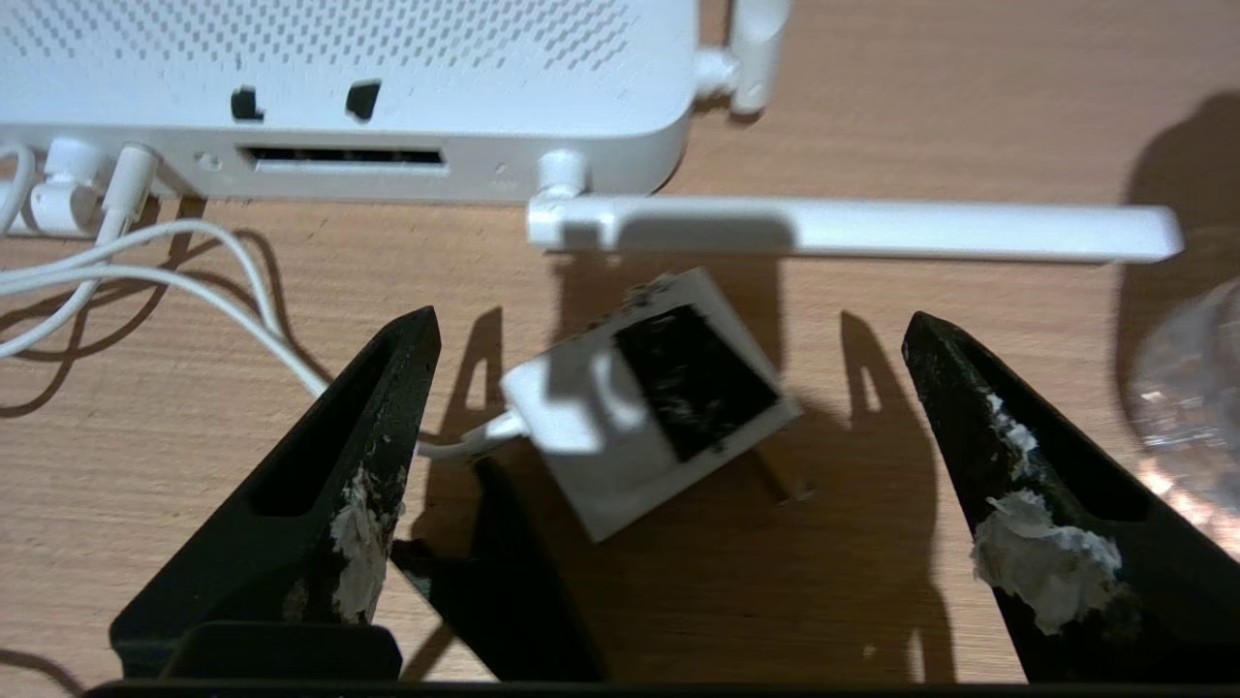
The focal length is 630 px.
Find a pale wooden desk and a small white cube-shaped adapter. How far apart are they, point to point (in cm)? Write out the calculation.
Pale wooden desk: at (145, 457), depth ≈ 16.1 cm
Small white cube-shaped adapter: at (650, 413), depth ≈ 13.9 cm
Offset across the image ≈ 13.0 cm
Depth offset = 16.1 - 13.9 = 2.2 cm
Straight-line distance = √(offset across the image² + depth offset²) = √(13.0² + 2.2²) = 13.2 cm
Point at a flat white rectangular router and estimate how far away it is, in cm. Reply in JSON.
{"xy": [338, 87], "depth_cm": 15.4}
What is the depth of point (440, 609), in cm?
13.2
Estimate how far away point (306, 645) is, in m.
0.058
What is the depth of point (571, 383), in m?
0.142
